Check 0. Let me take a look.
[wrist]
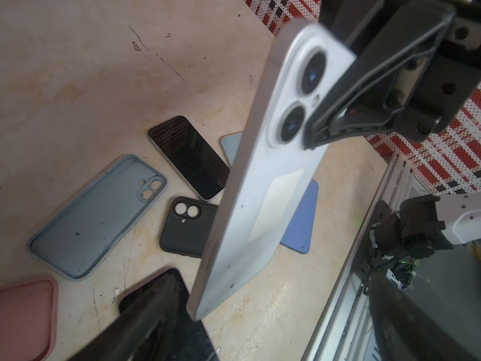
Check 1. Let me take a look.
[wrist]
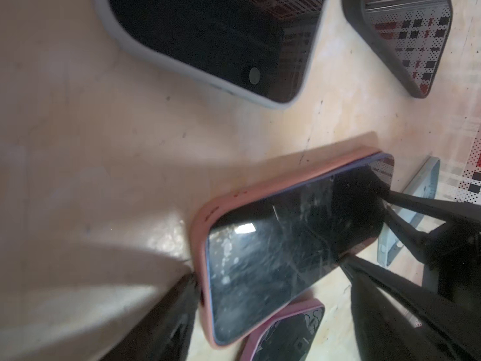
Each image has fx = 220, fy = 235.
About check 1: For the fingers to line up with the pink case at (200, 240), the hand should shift 3cm to the left.
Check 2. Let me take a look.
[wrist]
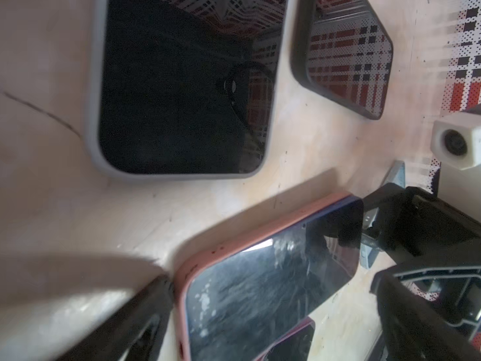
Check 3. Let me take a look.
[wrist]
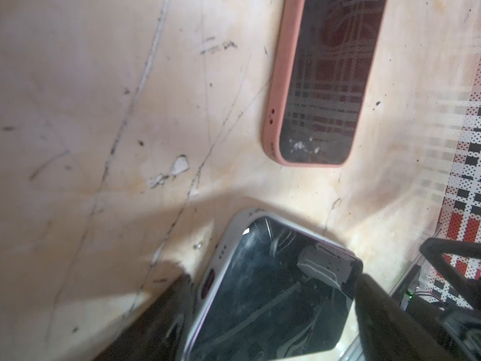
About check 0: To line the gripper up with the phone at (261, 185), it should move 0cm to the left and 4cm up.
